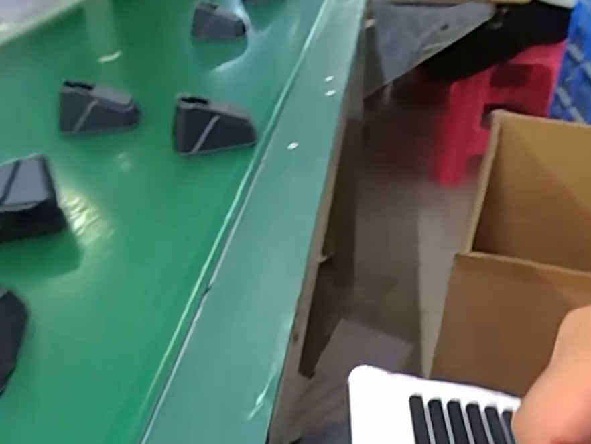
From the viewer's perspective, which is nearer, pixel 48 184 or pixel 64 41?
pixel 48 184

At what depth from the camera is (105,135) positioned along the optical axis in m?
0.488

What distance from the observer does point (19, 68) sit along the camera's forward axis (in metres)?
0.877

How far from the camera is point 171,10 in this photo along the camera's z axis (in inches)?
45.53

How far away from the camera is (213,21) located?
2.241ft

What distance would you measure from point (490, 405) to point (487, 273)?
0.358 m

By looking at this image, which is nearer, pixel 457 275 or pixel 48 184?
pixel 48 184

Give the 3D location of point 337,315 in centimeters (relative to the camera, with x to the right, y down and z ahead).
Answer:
(9.7, 21.6, 123.8)

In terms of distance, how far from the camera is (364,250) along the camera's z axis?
1.482 m

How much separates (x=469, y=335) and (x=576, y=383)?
1.657 ft

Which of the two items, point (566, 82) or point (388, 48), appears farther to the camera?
point (566, 82)

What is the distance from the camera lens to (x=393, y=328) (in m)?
1.167

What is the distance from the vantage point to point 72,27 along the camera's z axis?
969mm

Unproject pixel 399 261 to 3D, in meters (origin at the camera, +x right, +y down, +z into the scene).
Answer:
(0.290, 0.112, 1.501)

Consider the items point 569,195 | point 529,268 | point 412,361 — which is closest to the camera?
point 529,268

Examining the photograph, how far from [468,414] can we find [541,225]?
0.622 meters

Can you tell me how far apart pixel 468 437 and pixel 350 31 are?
0.618m

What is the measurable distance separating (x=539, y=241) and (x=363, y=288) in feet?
1.579

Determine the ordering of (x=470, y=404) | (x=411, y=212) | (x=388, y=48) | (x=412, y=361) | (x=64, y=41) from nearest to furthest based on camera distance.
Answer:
1. (x=470, y=404)
2. (x=388, y=48)
3. (x=64, y=41)
4. (x=412, y=361)
5. (x=411, y=212)

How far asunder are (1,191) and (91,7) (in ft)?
2.504

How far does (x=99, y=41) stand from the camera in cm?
101.6

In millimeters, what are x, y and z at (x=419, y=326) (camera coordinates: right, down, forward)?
(269, 226, 1164)

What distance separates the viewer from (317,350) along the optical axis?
1.253 m
